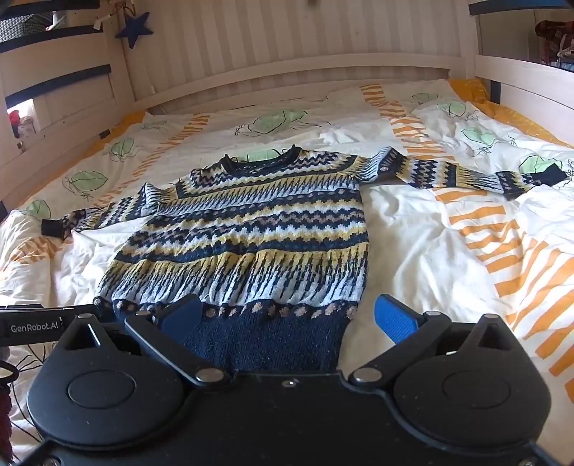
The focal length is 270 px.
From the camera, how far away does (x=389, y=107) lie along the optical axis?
827mm

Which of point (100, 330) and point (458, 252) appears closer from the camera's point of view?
point (100, 330)

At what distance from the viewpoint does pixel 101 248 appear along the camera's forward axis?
422 mm

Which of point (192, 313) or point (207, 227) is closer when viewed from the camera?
point (192, 313)

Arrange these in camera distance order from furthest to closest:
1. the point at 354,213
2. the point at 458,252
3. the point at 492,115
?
1. the point at 492,115
2. the point at 354,213
3. the point at 458,252

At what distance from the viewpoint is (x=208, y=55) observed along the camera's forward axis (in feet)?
3.755

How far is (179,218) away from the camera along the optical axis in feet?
1.494

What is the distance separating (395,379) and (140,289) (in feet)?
1.096

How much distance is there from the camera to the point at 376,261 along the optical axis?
28.5 cm

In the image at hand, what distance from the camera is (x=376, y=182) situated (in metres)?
0.436

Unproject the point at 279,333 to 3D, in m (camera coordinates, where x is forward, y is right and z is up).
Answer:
(0.221, -0.010, -0.086)

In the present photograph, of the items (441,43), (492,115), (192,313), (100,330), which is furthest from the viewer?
(441,43)

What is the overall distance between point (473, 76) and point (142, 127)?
64.09 inches

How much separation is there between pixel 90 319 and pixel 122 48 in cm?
178.0

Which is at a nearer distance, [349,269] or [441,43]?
[349,269]

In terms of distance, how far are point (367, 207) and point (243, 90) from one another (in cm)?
118.5

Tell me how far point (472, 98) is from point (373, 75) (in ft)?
1.669

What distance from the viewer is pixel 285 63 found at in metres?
1.118

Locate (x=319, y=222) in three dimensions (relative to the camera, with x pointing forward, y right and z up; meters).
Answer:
(0.352, 0.039, 0.015)

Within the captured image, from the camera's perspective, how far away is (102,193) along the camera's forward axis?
726 millimetres

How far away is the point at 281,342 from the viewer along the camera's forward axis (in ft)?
0.699

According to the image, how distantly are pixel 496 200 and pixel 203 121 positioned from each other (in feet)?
3.920

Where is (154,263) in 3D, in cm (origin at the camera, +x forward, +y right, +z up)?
(35.2, -19.7, -4.2)
